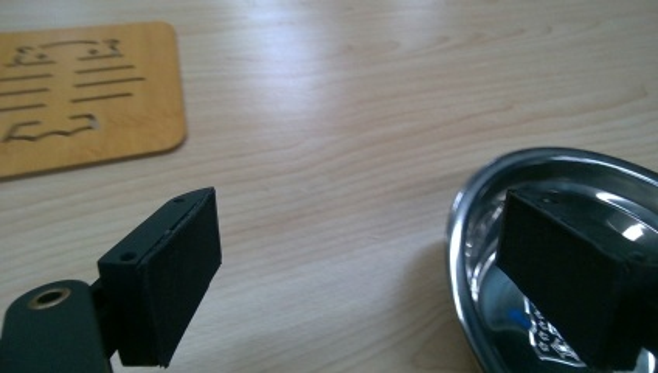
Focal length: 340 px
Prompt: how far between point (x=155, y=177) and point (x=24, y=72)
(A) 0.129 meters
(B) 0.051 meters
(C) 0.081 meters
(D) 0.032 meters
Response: A

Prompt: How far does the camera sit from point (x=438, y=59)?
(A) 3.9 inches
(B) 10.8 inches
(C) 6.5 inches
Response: B

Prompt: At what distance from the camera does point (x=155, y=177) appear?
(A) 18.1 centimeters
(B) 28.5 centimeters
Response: A

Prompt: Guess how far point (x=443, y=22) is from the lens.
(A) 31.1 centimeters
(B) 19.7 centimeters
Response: A

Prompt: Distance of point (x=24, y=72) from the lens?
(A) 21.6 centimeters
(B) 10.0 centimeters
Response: A

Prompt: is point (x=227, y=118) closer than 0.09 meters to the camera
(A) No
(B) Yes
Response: A

